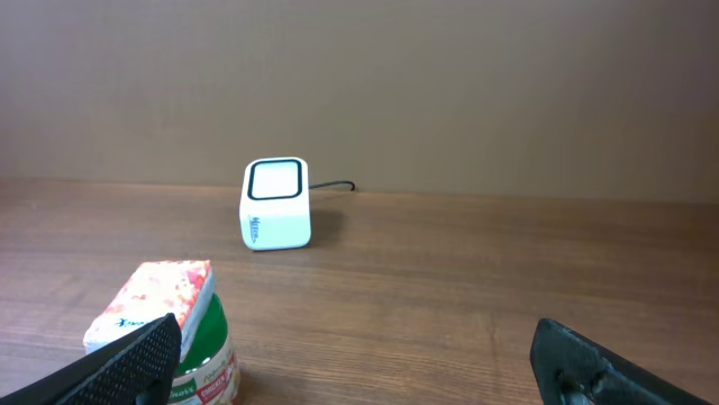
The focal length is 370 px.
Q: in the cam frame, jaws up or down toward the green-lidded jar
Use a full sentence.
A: In the wrist camera image, pointing straight at the green-lidded jar requires the gripper to move down.
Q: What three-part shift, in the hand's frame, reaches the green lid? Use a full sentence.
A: Reaching the green lid means the fingers travel 9.9cm left, 11.4cm down and 11.3cm forward.
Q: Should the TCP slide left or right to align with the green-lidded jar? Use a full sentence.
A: Aligning the TCP with the green-lidded jar requires a shift to the left.
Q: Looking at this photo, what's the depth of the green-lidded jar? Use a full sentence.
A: The camera's distance to the green-lidded jar comes out to 24.4cm.
